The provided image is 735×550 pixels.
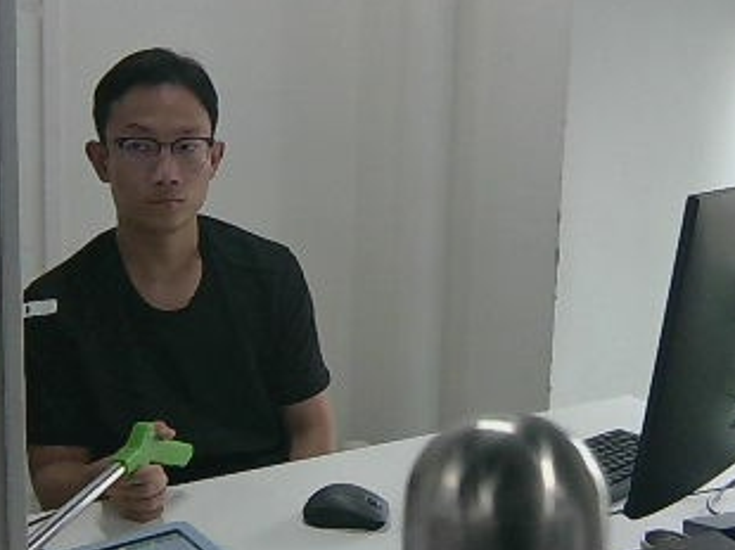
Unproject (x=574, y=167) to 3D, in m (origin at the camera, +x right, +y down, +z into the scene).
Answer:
(0.469, -0.244, 2.464)

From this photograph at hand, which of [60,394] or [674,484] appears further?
[60,394]

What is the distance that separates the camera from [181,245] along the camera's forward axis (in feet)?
5.65

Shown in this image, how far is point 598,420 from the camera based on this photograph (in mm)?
1743

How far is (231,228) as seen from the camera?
1.82 m

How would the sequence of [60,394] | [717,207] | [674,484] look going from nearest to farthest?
1. [717,207]
2. [674,484]
3. [60,394]

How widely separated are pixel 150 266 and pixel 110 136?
0.21 meters

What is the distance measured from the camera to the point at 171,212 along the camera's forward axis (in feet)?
5.48

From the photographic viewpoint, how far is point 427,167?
2.73m

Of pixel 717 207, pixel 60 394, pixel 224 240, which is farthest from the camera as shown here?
pixel 224 240

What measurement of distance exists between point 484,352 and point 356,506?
1374 millimetres

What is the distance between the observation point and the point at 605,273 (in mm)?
2582

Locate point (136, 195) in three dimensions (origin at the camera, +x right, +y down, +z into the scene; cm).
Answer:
(-34.2, -11.9, 165.2)

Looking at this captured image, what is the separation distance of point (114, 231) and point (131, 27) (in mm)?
991

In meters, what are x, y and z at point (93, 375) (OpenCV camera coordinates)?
(-0.403, 0.148, 1.661)

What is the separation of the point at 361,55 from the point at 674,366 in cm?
203.4

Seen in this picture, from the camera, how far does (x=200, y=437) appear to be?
1718 mm

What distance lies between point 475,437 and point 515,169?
2.47m

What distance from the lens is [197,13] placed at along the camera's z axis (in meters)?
2.67

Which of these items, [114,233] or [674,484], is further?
[114,233]

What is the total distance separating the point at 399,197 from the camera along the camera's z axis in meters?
2.82

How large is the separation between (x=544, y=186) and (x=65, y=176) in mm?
1106

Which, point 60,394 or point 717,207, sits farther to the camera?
point 60,394
